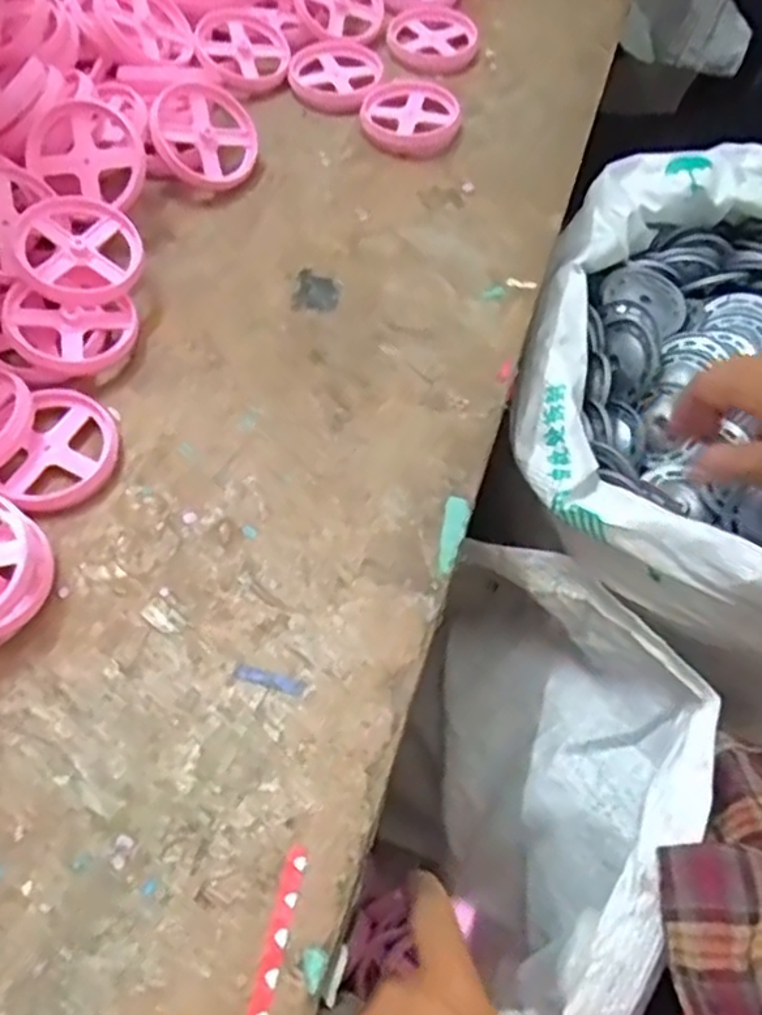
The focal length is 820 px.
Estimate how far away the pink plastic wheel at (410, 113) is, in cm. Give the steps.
Edge pixels: (358, 118), (461, 118)
Actual size ~ 6.7 cm
Apparent size = 461 - 358 = 103 px
Depth = focal length * actual size / apparent size = 820 * 6.7 / 103 = 53.3 cm
